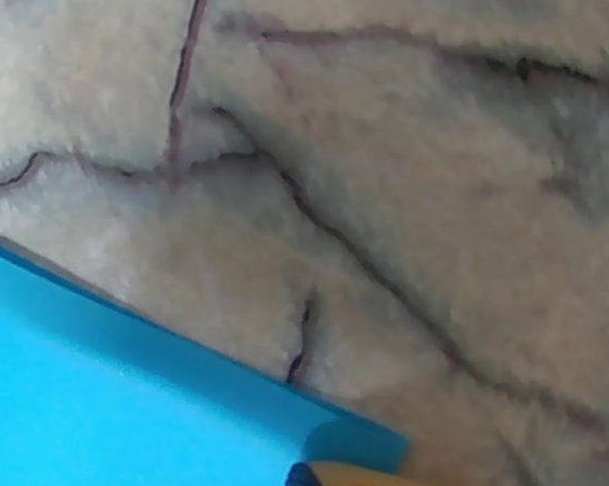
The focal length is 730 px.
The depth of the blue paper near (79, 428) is 11 cm.
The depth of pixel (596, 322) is 8 cm.
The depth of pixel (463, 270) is 9 cm.
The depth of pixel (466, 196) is 9 cm.
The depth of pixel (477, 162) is 8 cm.
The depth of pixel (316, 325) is 10 cm.
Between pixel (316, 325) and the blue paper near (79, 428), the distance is 4 cm.
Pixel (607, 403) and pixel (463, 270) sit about 3 cm from each other.
